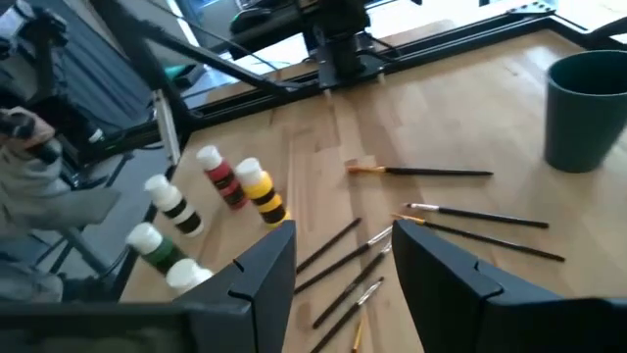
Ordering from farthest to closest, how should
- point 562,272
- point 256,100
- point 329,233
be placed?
point 256,100 > point 329,233 > point 562,272

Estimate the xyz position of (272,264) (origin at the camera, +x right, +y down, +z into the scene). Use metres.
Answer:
(-0.010, 0.020, 0.071)

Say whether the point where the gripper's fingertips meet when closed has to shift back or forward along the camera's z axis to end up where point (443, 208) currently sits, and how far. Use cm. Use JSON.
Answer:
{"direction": "forward", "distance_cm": 25.0}

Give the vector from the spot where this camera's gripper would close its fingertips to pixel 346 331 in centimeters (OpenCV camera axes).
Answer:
(1.4, 12.8, 18.9)

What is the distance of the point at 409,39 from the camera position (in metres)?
0.661

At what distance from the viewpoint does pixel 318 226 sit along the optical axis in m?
0.398

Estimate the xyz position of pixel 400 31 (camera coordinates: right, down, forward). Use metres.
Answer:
(0.181, -0.325, 0.711)

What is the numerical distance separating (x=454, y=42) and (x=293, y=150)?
0.373 metres

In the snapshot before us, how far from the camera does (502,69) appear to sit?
0.522m

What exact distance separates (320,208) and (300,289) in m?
0.114

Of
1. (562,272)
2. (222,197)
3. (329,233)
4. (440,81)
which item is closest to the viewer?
(562,272)

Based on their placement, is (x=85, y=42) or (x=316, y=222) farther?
(x=85, y=42)

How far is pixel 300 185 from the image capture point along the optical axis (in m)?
0.462

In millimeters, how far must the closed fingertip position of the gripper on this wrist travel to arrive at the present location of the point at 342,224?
285

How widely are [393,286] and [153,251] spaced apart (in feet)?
0.834

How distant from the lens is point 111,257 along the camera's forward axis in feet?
1.568

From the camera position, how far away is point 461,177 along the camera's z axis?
1.270ft

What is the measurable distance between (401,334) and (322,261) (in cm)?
11.4

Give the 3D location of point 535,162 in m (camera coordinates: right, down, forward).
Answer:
(0.255, -0.016, 0.372)

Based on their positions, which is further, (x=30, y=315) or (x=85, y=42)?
(x=85, y=42)

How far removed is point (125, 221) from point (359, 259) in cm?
42.3

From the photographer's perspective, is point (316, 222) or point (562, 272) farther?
point (316, 222)

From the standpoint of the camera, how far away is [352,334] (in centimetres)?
29.5

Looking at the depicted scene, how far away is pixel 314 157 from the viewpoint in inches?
19.65

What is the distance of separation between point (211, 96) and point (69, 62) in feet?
7.555

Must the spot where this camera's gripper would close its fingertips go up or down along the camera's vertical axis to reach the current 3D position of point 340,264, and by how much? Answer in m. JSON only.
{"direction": "down", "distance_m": 0.078}

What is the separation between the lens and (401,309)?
0.298 metres
